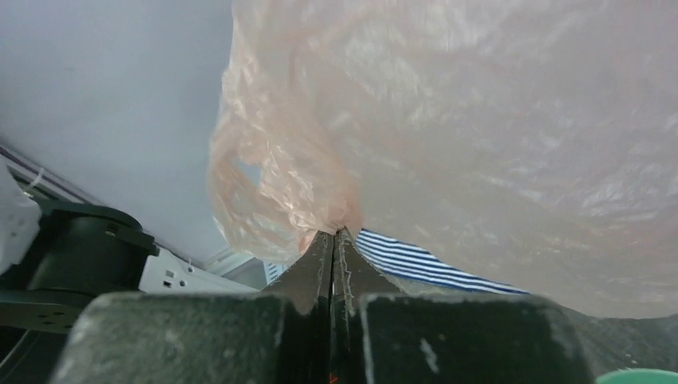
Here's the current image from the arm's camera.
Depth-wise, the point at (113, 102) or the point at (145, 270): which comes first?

The point at (145, 270).

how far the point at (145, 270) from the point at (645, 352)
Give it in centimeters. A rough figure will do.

54 centimetres.

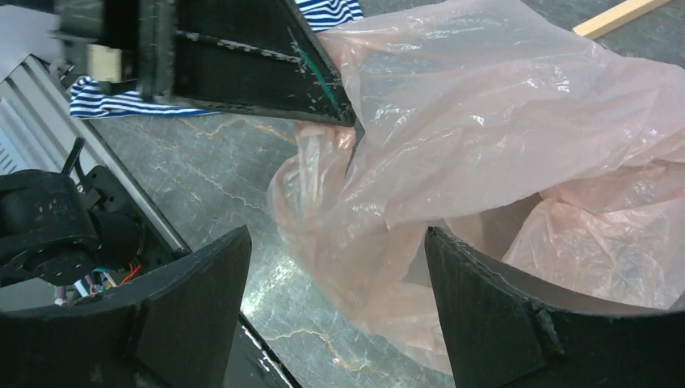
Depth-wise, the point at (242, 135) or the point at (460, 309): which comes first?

The point at (460, 309).

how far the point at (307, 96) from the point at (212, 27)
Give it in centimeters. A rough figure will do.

4 centimetres.

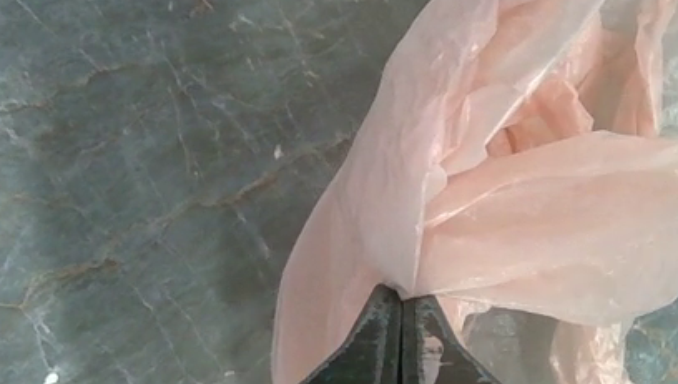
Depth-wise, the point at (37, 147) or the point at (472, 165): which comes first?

The point at (472, 165).

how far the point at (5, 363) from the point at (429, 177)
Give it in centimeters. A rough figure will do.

16 centimetres.

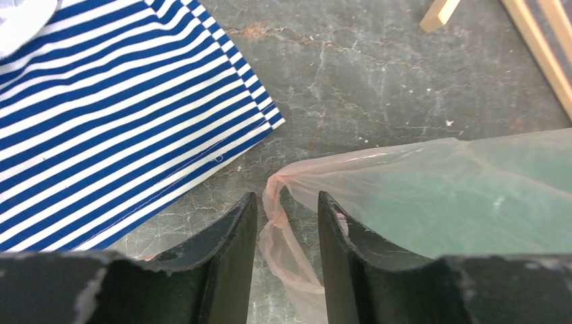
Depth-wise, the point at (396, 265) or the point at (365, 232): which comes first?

The point at (396, 265).

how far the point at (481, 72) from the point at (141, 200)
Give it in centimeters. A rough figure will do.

38 centimetres.

